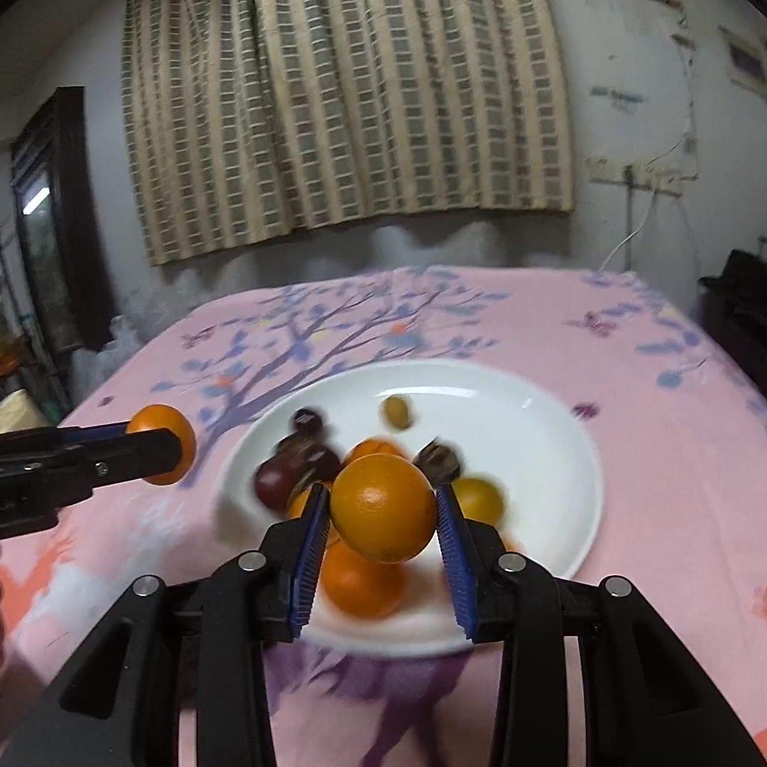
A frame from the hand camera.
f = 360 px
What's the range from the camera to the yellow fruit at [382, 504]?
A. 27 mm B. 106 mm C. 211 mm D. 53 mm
B
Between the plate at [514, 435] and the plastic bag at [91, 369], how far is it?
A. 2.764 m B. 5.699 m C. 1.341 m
C
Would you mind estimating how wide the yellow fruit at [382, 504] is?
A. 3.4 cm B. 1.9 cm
A
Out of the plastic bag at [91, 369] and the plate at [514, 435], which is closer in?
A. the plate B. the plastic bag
A
